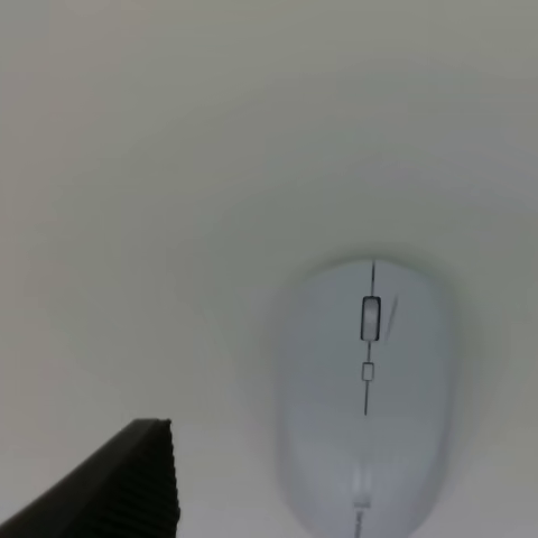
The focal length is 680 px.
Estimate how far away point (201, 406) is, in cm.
25.9
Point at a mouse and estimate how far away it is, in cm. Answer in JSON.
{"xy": [367, 353], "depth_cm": 25.5}
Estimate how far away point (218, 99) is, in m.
0.271
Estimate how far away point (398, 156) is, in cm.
26.7
